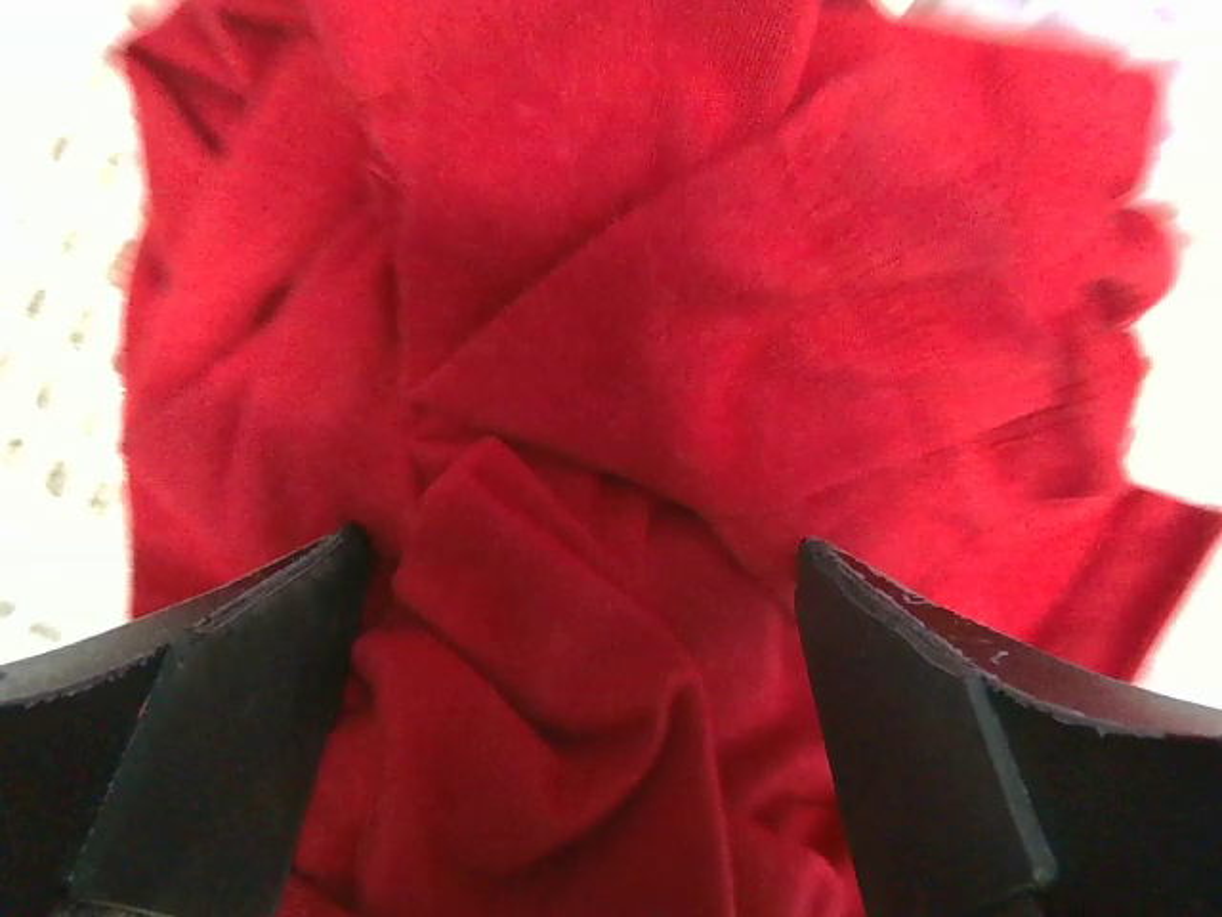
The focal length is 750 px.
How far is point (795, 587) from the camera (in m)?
0.15
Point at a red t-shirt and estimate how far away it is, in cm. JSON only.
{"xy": [631, 344], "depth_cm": 13.9}
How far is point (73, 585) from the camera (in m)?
0.15
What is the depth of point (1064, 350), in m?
0.17
